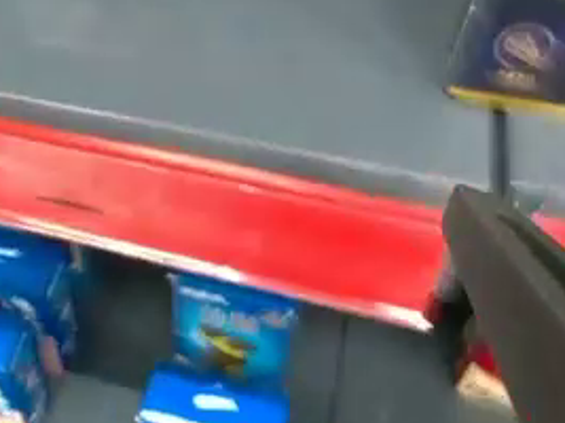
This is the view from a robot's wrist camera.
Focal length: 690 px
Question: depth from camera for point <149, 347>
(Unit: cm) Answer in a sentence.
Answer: In camera coordinates, point <149, 347> has a depth of 65 centimeters.

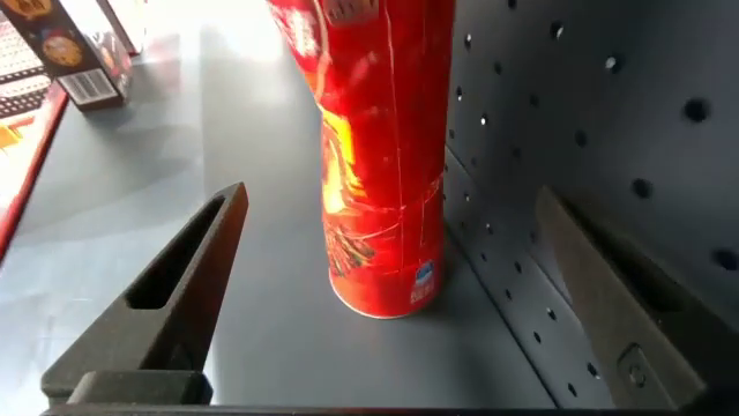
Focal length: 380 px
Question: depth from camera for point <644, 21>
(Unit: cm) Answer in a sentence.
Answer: In camera coordinates, point <644, 21> has a depth of 9 centimeters.

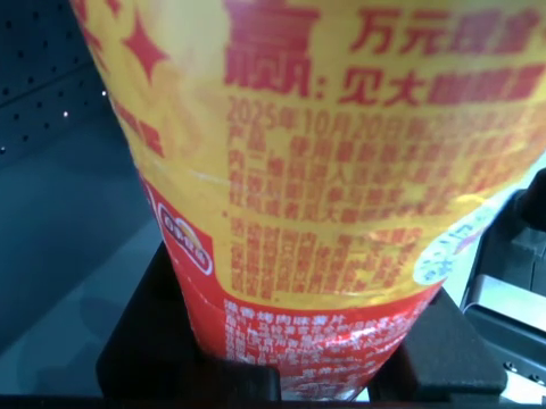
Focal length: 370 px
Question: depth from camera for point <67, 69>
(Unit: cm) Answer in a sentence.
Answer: In camera coordinates, point <67, 69> has a depth of 35 centimeters.

